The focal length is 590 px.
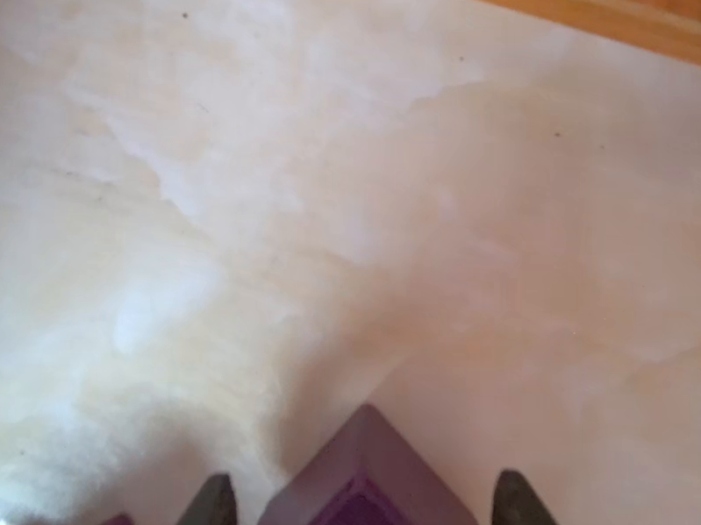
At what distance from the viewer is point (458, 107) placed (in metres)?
0.11

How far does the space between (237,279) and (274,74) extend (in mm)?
37

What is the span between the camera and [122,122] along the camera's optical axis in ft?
0.36

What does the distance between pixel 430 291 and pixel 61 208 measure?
0.07m

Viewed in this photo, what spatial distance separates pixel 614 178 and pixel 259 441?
80 millimetres

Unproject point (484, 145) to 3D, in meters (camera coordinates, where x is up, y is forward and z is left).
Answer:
(0.021, 0.108, -0.025)

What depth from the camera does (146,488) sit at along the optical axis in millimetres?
117

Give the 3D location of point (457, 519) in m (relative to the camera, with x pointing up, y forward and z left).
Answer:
(-0.038, 0.102, -0.018)

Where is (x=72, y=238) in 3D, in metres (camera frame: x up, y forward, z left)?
(0.005, 0.113, 0.053)

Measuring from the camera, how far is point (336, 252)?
0.11 meters

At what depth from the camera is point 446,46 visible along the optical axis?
106mm

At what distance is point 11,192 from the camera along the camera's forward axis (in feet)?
0.37

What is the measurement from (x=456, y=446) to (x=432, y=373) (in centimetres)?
1.3

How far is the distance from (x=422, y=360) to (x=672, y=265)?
0.05 meters

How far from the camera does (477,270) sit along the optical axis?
11.0 centimetres

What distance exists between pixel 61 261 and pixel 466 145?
79mm

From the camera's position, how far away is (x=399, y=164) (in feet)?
0.36

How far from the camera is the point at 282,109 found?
4.29 inches
